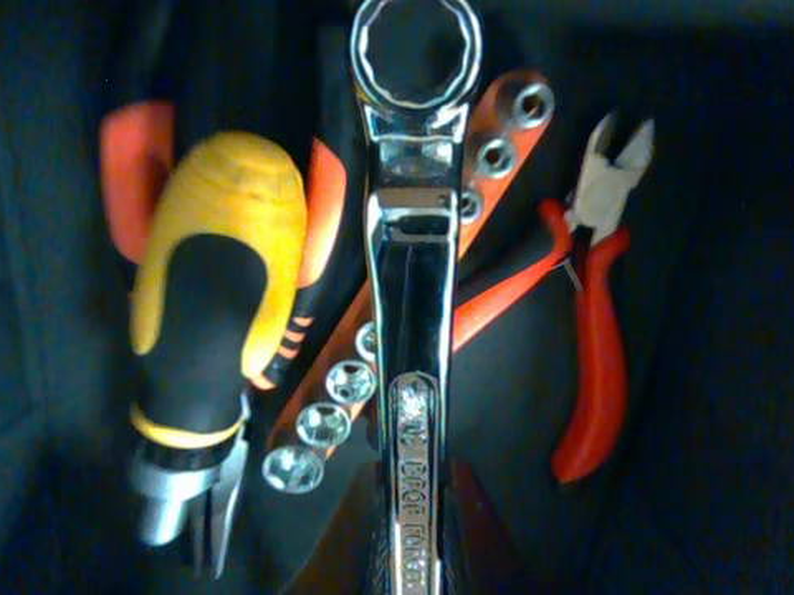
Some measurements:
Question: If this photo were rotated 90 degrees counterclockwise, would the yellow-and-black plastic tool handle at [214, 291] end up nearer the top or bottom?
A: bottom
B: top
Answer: A

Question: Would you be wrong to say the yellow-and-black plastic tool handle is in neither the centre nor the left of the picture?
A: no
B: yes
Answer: B

